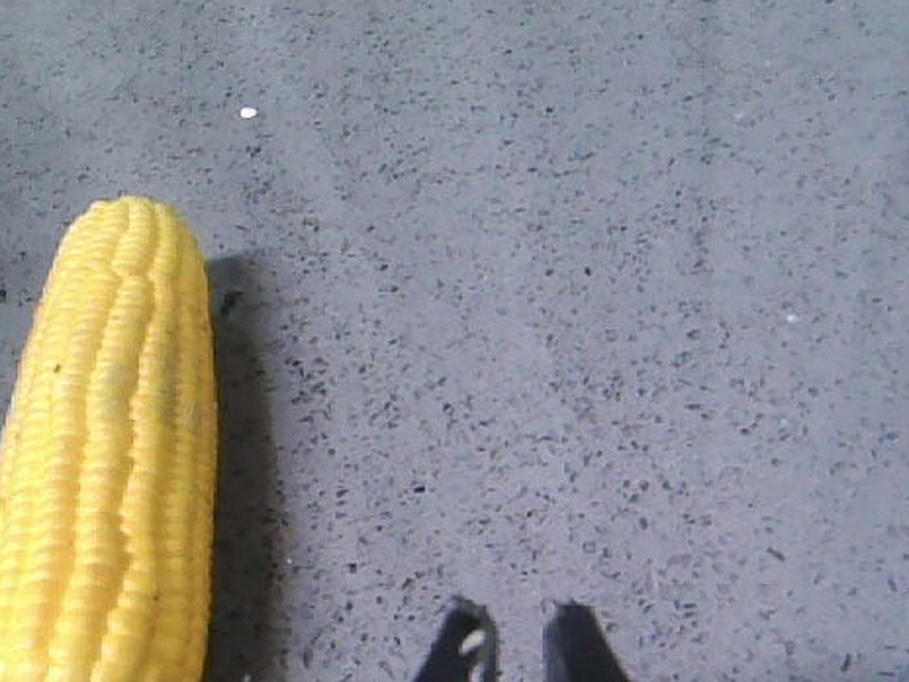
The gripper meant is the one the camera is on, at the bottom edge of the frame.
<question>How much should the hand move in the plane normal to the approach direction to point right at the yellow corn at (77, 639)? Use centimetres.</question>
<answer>Go 8.4 cm to the left and 3.4 cm down.</answer>
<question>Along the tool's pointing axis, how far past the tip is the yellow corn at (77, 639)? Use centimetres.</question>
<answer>The yellow corn at (77, 639) is 6.0 cm ahead.</answer>
